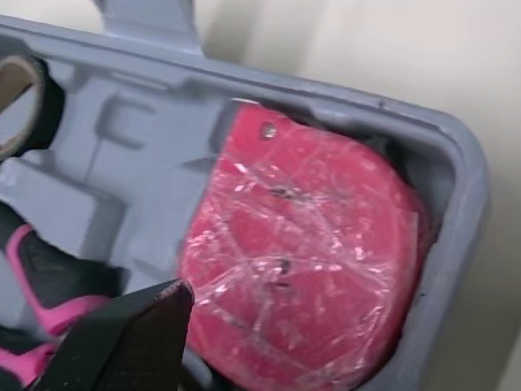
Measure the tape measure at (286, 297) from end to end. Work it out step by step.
True size ~ 5.9 cm
Endpoints: (250, 390), (349, 139)
Size in the image = sqrt((349 - 250)**2 + (390 - 139)**2) = 270 px
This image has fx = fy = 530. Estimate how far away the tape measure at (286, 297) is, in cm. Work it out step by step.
Depth = focal length * true size / size in the image = 530 * 5.9 / 270 = 11.6 cm
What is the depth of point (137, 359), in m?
0.073
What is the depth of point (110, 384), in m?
0.065
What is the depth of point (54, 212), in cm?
16.7
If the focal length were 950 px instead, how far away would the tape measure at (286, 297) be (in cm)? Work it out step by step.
Depth = focal length * true size / size in the image = 950 * 5.9 / 270 = 20.8 cm
